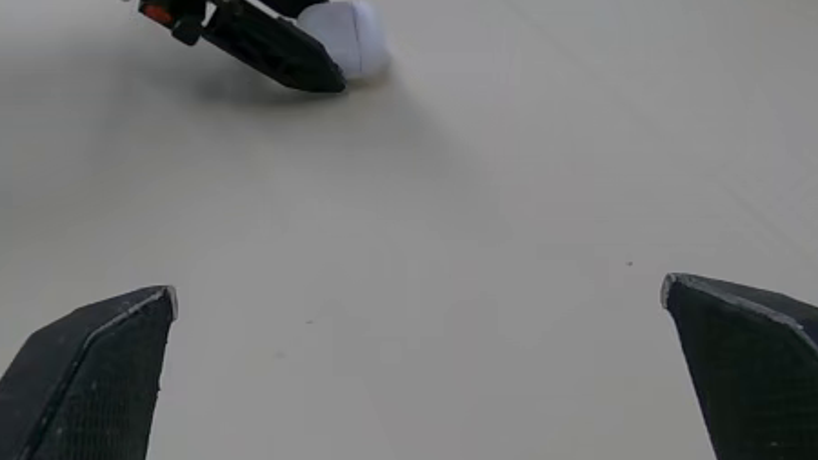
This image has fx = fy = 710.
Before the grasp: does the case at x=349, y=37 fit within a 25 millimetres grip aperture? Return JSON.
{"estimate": false}
